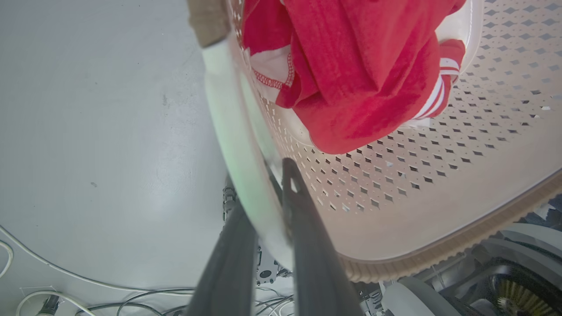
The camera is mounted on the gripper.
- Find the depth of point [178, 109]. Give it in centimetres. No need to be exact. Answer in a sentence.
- Looking through the camera, point [178, 109] is about 40 centimetres away.
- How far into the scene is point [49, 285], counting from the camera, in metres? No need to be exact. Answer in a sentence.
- From the lens, point [49, 285] is about 0.48 metres away.
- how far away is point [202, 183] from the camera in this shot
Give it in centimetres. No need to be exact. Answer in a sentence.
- From where the picture was taken, point [202, 183] is about 47 centimetres away.
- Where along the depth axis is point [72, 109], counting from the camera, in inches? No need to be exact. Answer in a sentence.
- Point [72, 109] lies at roughly 15 inches from the camera.
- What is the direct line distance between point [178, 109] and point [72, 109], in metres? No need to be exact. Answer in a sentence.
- Point [178, 109] and point [72, 109] sit about 0.19 metres from each other.
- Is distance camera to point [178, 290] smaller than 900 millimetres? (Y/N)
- Y
